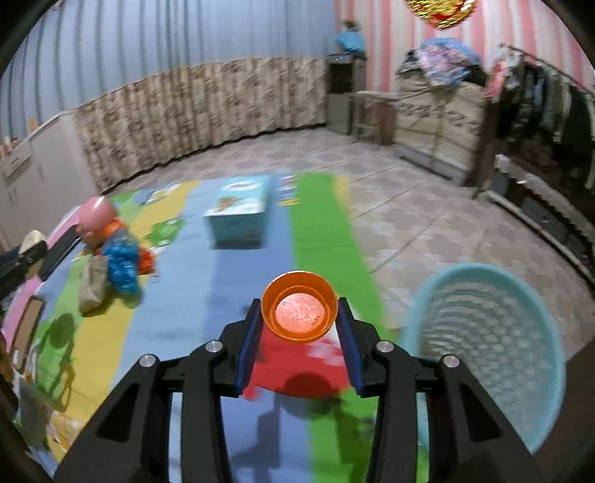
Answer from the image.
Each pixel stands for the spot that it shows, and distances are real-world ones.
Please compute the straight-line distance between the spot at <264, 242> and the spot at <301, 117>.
108.2 inches
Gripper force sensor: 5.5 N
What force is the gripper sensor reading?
5.5 N
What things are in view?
A small round orange item, a light blue box, a plastic basket, a colourful mat, a pink ball, a blue plastic bundle, curtains and a rack of clothes are in view.
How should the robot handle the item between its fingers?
Grip it gently and keep it level.
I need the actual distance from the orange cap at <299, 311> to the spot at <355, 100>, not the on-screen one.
104.7 inches
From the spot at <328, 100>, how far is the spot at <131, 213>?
109.0 inches
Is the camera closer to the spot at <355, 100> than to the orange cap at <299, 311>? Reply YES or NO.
NO
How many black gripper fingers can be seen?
Two black gripper fingers can be seen.
